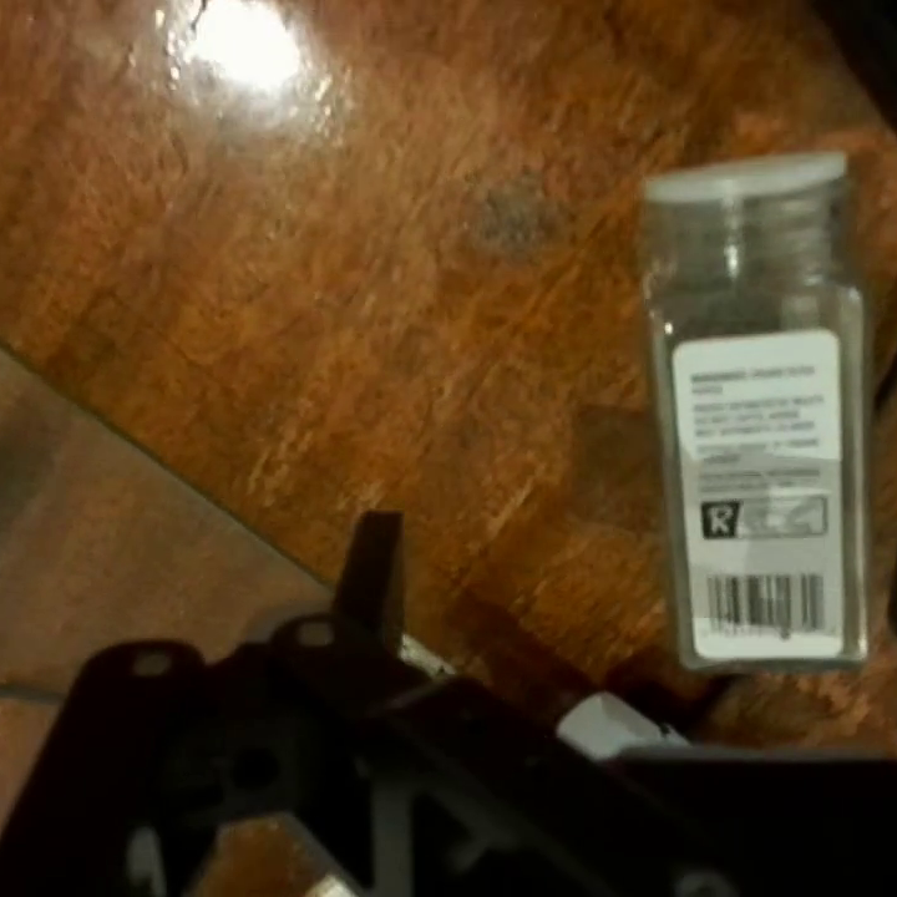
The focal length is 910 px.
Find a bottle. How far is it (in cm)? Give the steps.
Pixel: (755, 300)
Edge pixels: (658, 424), (870, 406)
Apparent span = √((870 − 658)² + (424 − 406)²) = 213 px
Physical span ≈ 4.1 cm
Depth = focal length × physical span ÷ apparent span = 910 × 4.1 ÷ 213 = 17.5 cm
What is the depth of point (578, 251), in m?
0.22
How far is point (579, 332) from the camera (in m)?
0.22
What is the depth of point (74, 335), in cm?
23.9
